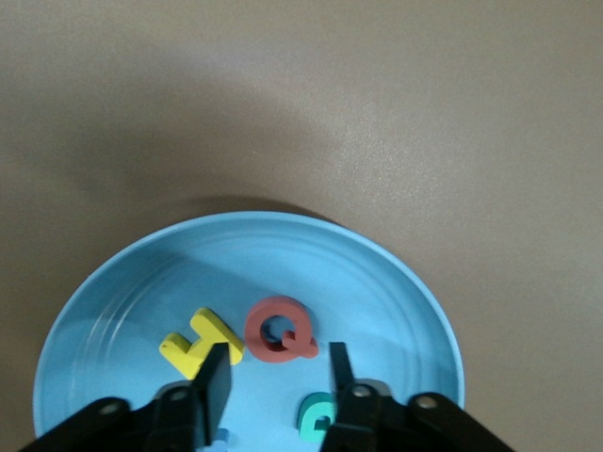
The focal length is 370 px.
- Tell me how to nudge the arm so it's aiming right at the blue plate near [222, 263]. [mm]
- Move 26 mm left and 42 mm up to align with the blue plate.
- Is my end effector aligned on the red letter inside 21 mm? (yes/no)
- yes
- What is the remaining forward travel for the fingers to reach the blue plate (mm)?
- 10 mm or so.
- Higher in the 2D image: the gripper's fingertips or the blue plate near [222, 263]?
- The blue plate near [222, 263] is higher in the 2D image.
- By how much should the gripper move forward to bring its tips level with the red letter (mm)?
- 11 mm along the approach axis.
